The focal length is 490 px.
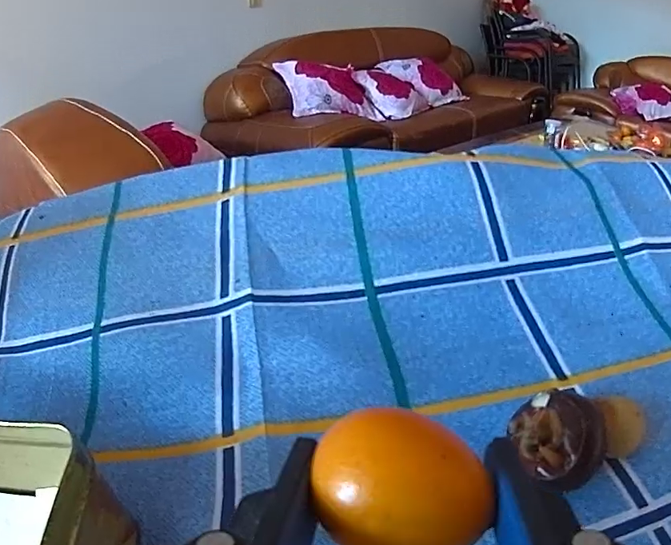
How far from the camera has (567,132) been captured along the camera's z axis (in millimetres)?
1705

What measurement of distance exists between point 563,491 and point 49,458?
190 millimetres

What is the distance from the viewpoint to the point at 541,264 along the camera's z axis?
0.863 feet

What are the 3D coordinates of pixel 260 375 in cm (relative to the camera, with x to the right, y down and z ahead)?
(-3.6, 4.7, 22.3)

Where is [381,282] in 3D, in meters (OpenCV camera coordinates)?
(0.025, 0.005, 0.262)

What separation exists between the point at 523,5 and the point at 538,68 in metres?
0.675

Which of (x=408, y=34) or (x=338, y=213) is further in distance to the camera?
(x=408, y=34)

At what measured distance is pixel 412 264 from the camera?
0.266 metres

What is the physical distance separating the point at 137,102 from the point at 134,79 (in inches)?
4.90

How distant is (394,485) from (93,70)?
252.1cm

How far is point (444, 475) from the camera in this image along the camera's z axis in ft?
0.295

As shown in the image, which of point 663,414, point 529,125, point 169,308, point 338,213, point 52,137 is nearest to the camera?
point 663,414

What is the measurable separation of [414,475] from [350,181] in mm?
225

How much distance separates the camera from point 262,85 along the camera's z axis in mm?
2319

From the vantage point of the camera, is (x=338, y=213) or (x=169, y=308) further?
(x=338, y=213)

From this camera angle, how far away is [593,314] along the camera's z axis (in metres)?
0.240

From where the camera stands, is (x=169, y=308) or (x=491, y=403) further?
(x=169, y=308)

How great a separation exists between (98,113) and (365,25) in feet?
8.040

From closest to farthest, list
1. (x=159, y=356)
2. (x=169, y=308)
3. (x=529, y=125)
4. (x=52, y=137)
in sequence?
(x=159, y=356), (x=169, y=308), (x=52, y=137), (x=529, y=125)

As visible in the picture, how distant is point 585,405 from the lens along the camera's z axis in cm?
15.3

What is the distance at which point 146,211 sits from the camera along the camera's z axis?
0.295 metres

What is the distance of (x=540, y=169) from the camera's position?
0.982ft

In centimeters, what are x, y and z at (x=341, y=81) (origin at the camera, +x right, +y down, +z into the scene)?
(1.0, -95.8, 231.9)
